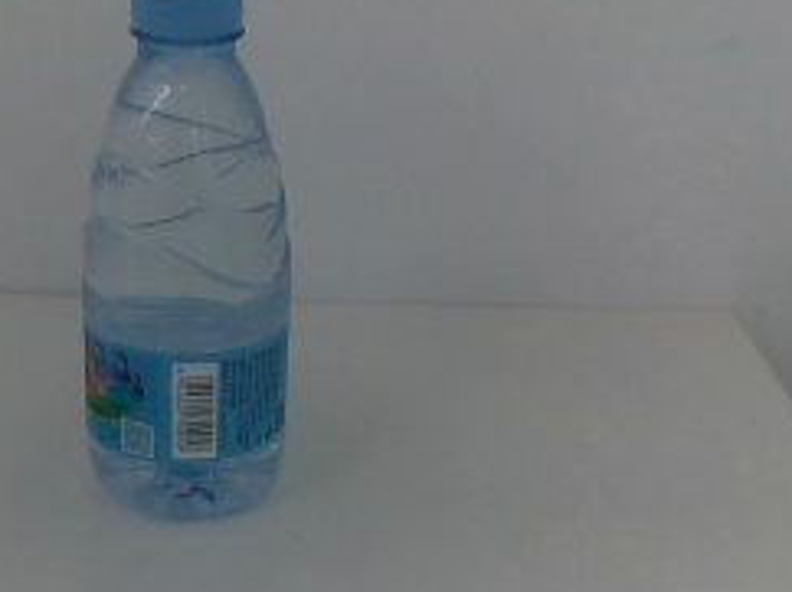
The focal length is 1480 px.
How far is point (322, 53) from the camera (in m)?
0.585
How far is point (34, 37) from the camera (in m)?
0.583
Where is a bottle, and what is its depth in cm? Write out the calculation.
Pixel: (184, 286)
Edges: (86, 243), (286, 243)
Size in pixels = 286 - 86 = 200 px
Physical size ≈ 6.1 cm
Depth = focal length × physical size / size in pixels = 1480 × 6.1 / 200 = 45.1 cm
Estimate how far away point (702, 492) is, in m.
0.504
